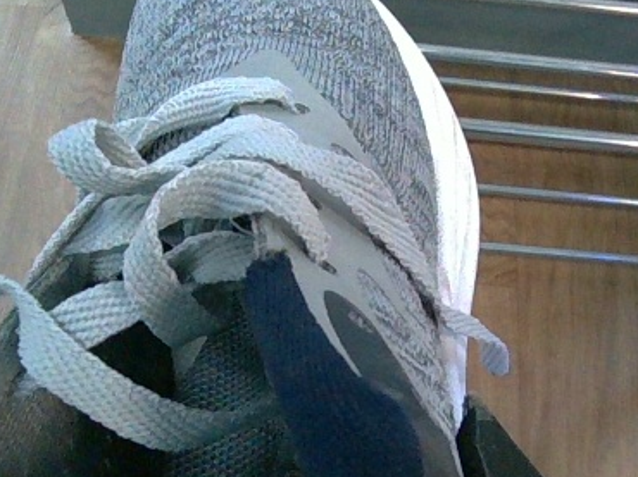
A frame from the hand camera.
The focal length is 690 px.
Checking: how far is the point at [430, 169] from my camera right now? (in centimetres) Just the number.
13.1
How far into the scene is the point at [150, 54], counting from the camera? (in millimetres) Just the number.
146
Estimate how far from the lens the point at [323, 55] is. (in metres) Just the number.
0.127
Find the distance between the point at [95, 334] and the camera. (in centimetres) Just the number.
7.9
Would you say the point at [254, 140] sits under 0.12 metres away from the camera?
yes
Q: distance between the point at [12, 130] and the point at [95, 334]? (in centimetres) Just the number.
65.7
